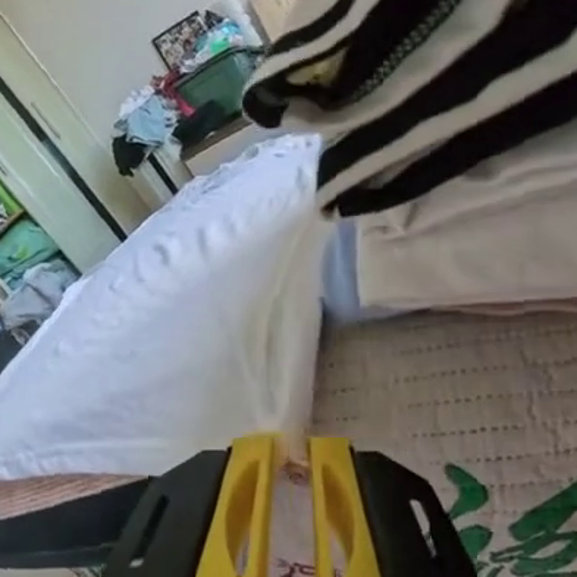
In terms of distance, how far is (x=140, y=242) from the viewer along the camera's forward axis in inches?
26.48

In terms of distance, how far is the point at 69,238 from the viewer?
3.022 meters

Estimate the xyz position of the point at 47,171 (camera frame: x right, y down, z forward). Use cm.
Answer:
(-177.3, -101.8, 293.3)

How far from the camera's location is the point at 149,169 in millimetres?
2733

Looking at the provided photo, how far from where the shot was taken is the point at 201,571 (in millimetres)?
63

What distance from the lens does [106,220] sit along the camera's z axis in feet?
10.896

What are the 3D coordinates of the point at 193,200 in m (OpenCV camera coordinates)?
(-0.164, -0.161, 0.741)

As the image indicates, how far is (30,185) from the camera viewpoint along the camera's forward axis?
280.6 centimetres

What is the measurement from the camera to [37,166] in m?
2.867

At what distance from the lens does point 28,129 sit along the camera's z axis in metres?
2.834

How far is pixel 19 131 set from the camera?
2768 millimetres

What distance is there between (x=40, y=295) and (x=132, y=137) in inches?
45.78

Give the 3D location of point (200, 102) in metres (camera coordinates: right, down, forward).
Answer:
(-0.524, -1.185, 2.543)
